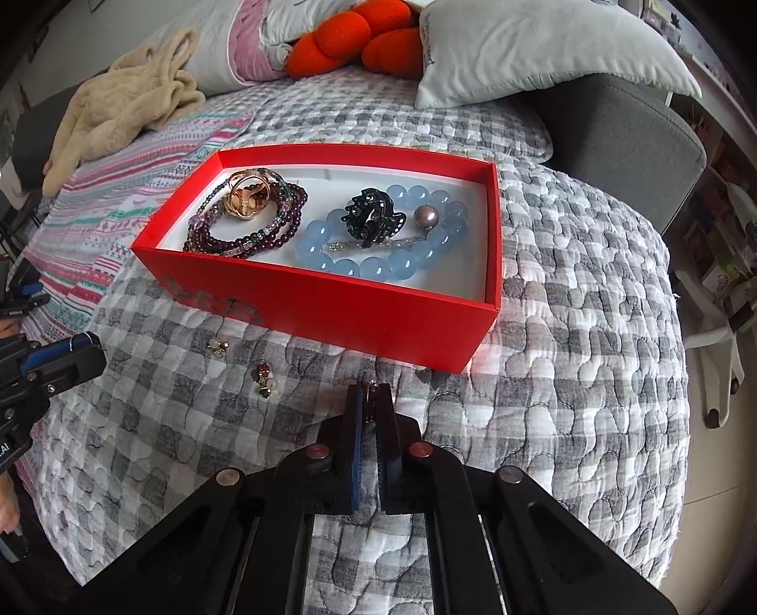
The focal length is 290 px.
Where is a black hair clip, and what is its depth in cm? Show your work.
Location: (372, 221)
Edges: (353, 196), (389, 237)
Apparent size = sqrt((389 - 353)^2 + (237 - 196)^2) = 55 px
True size ≈ 2.3 cm
Distance from the camera = focal length * true size / apparent size = 290 * 2.3 / 55 = 12.1 cm
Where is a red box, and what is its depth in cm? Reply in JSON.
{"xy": [432, 329], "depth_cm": 10.3}
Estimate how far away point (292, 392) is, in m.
0.133
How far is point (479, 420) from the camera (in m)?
0.120
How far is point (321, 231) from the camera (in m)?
0.125
